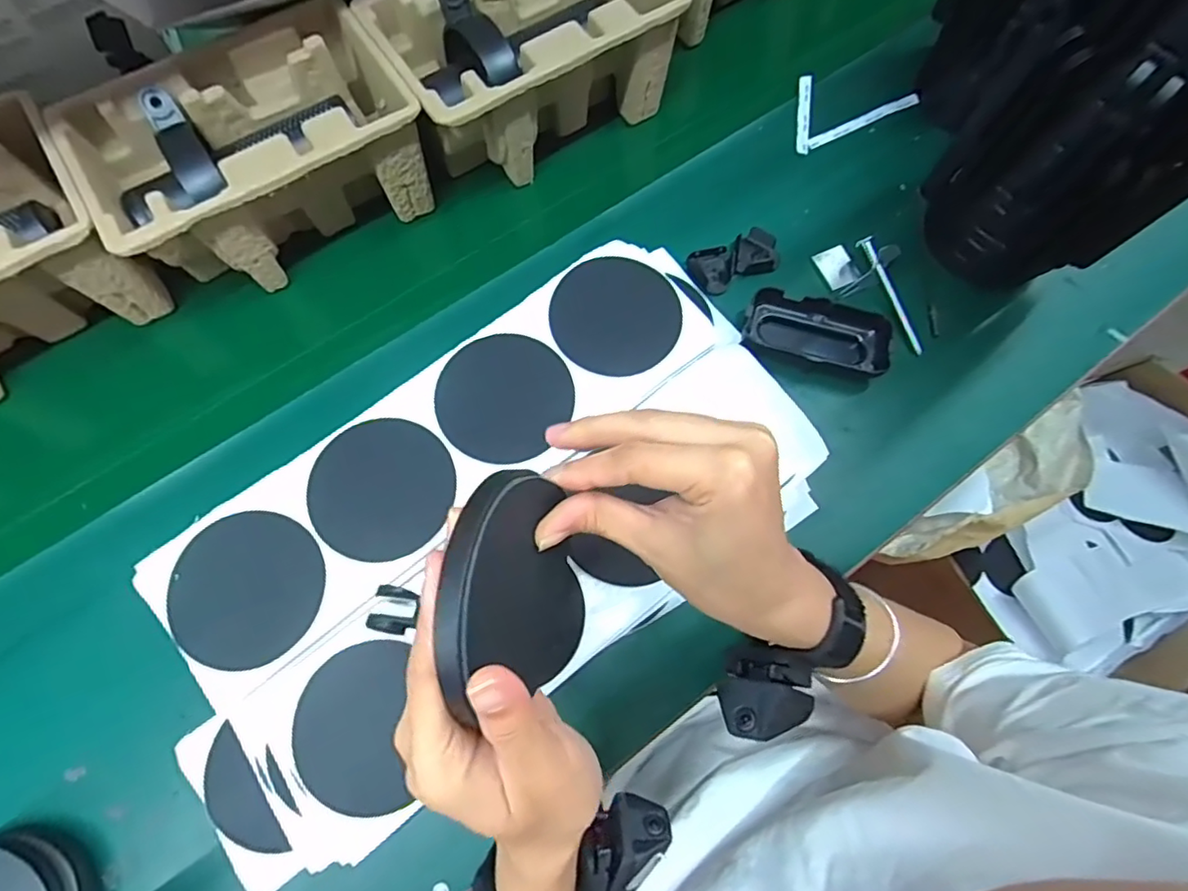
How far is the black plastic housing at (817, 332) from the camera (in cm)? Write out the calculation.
Edge pixels: (748, 312), (890, 351)
True size ≈ 11.4 cm
Size in the image = sqrt((890 - 748)^2 + (351 - 312)^2) = 147 px
Focal length ≈ 590 px
Depth = focal length * true size / size in the image = 590 * 11.4 / 147 = 45.8 cm
